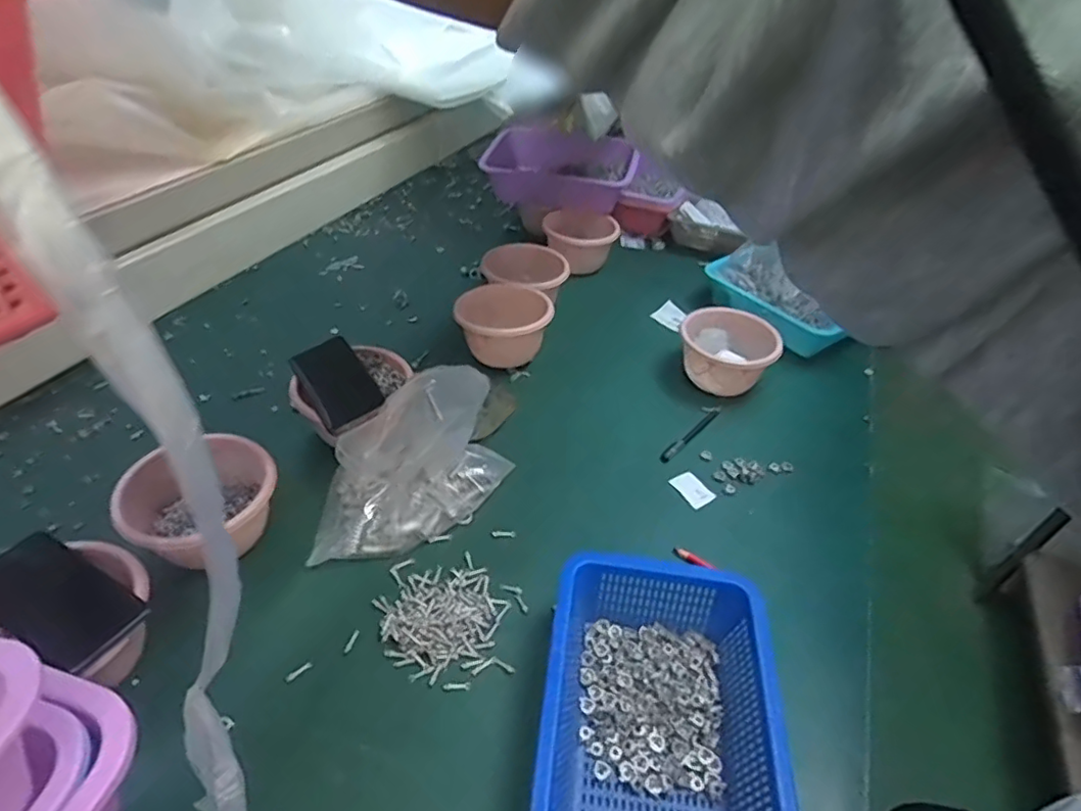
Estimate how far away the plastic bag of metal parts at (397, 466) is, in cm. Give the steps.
Edges: (484, 375), (306, 564)
Actual span ≈ 30.4 cm
Span in pixels = √((484 - 306)² + (564 - 375)²) = 260 px
Focal length ≈ 600 px
Depth = focal length × actual span / span in pixels = 600 × 30.4 / 260 = 70.2 cm
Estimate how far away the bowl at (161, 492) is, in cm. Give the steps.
Edges: (110, 501), (270, 501)
Actual span ≈ 17.5 cm
Span in pixels = 270 - 110 = 160 px
Depth = focal length × actual span / span in pixels = 600 × 17.5 / 160 = 65.6 cm
